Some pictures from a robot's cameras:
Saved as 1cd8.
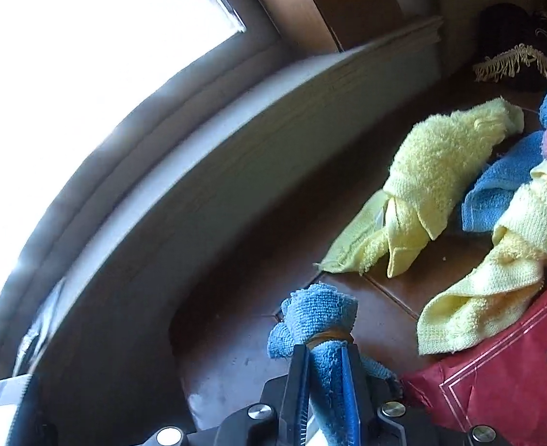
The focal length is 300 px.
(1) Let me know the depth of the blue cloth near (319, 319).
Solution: 12.2 centimetres
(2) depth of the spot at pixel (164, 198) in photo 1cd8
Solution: 23.4 centimetres
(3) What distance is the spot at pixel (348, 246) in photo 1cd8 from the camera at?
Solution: 20.5 centimetres
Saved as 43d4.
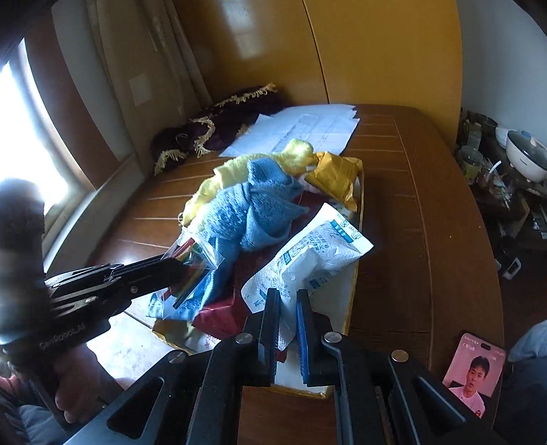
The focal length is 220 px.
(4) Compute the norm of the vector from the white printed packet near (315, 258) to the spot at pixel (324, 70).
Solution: 62.3 centimetres
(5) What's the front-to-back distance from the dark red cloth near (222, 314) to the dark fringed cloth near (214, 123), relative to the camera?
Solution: 36.4 centimetres
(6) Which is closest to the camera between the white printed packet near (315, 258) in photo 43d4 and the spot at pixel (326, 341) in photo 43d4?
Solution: the spot at pixel (326, 341) in photo 43d4
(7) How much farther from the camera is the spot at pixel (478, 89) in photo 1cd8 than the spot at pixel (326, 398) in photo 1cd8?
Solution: 17.4 centimetres
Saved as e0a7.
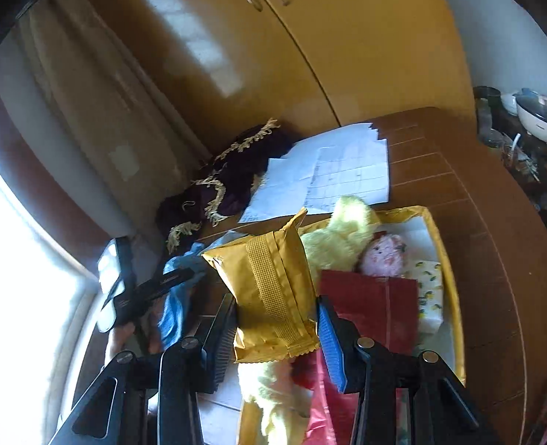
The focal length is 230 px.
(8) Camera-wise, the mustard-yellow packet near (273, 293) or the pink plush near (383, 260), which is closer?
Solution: the mustard-yellow packet
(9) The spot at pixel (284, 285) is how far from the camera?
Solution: 10.5 centimetres
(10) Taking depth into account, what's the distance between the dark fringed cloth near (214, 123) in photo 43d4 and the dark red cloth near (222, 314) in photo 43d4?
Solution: 50.8 centimetres
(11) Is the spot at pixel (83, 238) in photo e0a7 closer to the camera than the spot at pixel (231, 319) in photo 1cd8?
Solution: no
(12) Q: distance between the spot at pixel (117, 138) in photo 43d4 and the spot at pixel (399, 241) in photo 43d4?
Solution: 68.6 centimetres
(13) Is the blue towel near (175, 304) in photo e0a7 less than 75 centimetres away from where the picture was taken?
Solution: yes
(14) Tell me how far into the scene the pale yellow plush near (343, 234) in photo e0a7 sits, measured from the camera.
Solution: 21.0 centimetres
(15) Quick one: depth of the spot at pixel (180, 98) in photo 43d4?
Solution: 57.3 centimetres
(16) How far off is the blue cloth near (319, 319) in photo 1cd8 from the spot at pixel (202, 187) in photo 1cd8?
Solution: 16.7 centimetres
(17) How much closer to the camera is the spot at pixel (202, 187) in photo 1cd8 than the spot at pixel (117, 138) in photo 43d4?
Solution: 22.1 centimetres
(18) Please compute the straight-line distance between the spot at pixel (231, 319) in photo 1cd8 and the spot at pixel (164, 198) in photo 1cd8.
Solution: 11.2 centimetres
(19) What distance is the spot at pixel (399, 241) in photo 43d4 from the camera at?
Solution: 22.9 centimetres
